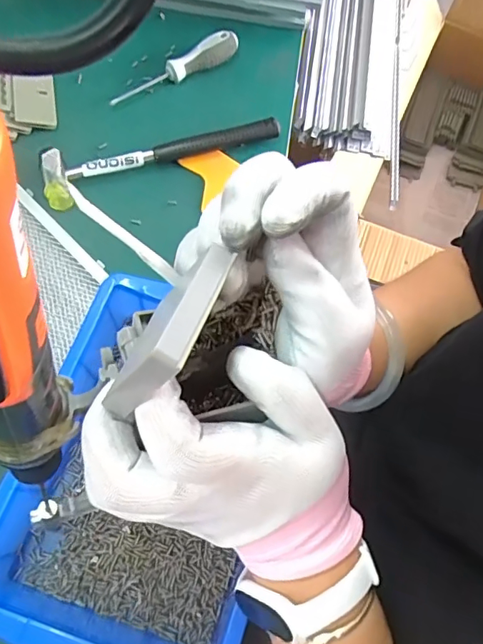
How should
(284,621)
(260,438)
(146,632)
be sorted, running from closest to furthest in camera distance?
(260,438) < (284,621) < (146,632)

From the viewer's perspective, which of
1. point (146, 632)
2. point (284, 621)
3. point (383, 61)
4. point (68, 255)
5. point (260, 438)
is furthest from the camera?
point (383, 61)

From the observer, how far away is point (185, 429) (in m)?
0.190

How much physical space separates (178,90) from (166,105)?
0.071 feet

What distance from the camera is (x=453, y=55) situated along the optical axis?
117.1 cm

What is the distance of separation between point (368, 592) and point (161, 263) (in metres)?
0.198

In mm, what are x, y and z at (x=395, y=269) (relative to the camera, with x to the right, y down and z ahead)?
(274, -93, 902)

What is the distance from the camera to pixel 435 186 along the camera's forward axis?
47.76 inches

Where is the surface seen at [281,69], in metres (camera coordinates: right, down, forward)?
(0.048, -0.308, 0.618)

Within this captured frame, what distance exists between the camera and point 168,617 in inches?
14.57

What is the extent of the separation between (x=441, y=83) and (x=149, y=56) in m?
0.886

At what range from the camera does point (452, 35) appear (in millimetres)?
1141

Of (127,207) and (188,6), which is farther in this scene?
(188,6)

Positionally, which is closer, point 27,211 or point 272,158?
point 272,158

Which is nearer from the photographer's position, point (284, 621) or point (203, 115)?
point (284, 621)

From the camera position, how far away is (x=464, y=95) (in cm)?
127.1

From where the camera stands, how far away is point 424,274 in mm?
371

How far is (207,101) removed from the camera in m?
0.576

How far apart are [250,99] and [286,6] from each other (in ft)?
0.338

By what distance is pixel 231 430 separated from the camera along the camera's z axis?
8.21 inches

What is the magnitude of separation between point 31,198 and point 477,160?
3.474 ft

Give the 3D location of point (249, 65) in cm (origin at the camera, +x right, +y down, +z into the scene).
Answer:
(1.0, -30.0, 59.3)

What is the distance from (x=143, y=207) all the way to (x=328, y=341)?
0.327 m
